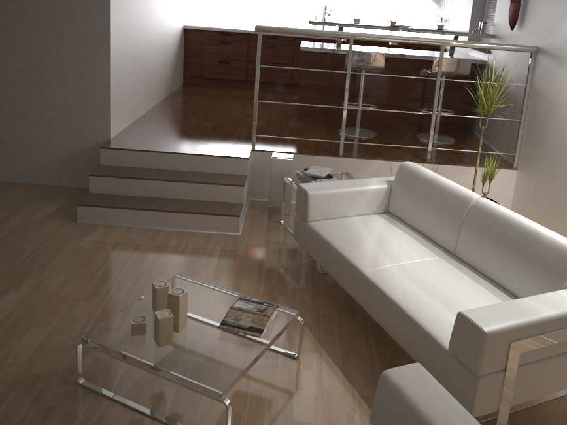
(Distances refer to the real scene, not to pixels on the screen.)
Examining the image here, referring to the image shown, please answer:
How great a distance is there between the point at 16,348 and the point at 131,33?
3143 millimetres

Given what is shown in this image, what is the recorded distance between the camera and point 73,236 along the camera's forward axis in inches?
164

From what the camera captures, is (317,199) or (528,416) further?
(317,199)

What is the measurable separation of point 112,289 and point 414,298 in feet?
5.83

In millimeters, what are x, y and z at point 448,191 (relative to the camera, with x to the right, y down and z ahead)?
(981, -125, 3383)

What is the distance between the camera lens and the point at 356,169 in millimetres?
4919

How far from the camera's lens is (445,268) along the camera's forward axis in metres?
3.14

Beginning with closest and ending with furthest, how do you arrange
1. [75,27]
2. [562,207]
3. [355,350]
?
1. [355,350]
2. [562,207]
3. [75,27]

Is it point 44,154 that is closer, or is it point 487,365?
point 487,365

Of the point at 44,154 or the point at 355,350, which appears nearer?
the point at 355,350

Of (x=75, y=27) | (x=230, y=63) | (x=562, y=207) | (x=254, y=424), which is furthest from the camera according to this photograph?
(x=230, y=63)

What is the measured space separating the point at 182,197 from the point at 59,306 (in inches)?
56.6

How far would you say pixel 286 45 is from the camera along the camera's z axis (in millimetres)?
7403

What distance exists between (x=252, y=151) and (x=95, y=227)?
140 cm

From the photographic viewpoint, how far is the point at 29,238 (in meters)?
4.08

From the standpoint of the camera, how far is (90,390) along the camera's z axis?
2.72 metres

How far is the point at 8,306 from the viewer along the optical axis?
3.29m

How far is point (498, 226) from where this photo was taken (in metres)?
3.02

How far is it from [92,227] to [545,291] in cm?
308

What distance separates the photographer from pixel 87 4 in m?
4.49

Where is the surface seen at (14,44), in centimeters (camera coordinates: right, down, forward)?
(-221, -138, 463)

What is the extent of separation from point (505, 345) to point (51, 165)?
13.2 feet

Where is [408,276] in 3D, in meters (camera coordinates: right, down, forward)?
(0.65, 0.33, 3.03)
